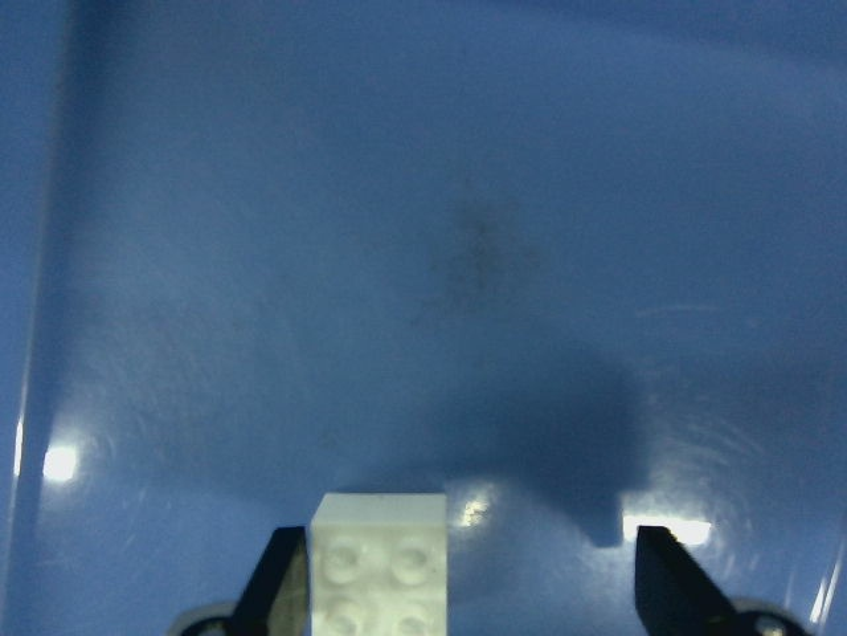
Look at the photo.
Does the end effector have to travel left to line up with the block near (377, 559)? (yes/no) Yes
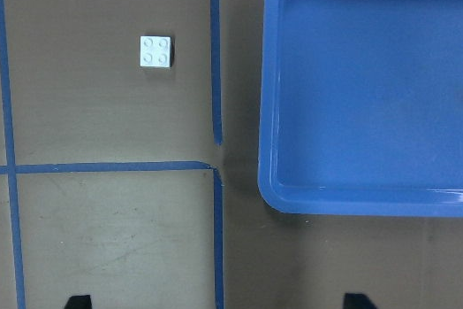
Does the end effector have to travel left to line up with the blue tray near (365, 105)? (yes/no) No
